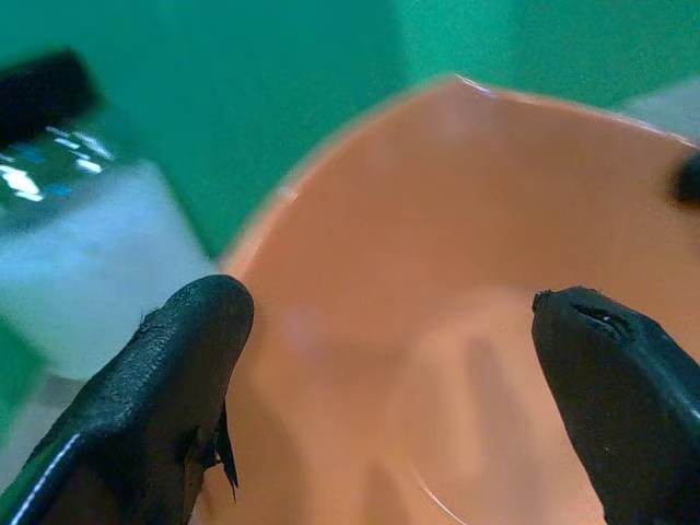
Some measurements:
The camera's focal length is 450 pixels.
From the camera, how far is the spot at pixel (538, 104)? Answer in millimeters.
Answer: ~159 mm
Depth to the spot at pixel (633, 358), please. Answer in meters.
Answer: ~0.068 m
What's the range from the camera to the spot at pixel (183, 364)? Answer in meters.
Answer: ~0.067 m
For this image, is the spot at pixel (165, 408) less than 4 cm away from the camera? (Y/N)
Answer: N
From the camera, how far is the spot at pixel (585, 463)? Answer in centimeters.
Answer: ~7.9 cm
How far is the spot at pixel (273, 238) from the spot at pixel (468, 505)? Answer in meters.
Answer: ~0.102 m
